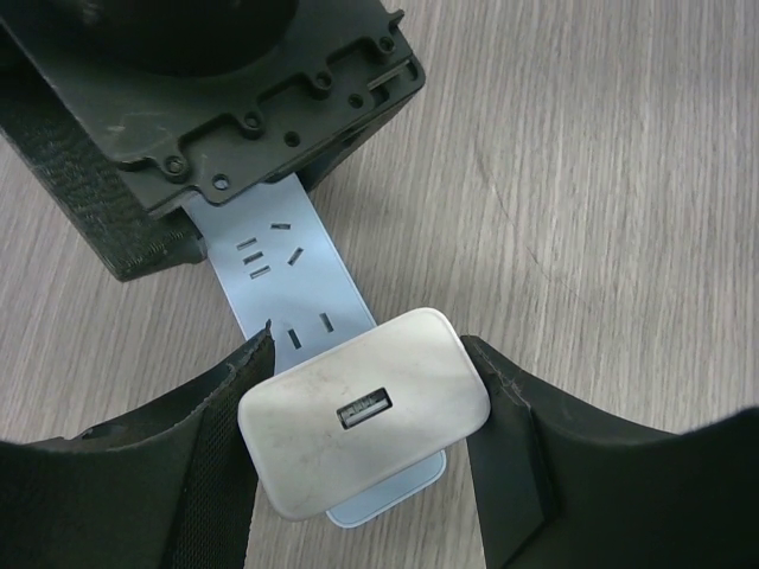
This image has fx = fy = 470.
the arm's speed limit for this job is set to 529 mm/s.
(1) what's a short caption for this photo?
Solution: gripper at work on a tabletop
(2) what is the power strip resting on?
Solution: the power strip is on a surface with a streaky wood-grain look.
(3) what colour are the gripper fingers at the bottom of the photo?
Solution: black
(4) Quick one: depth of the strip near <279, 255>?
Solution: Looks like 17.4 centimeters.
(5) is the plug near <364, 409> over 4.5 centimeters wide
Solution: no
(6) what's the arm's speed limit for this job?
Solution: the arm's speed limit is 529 mm/s.
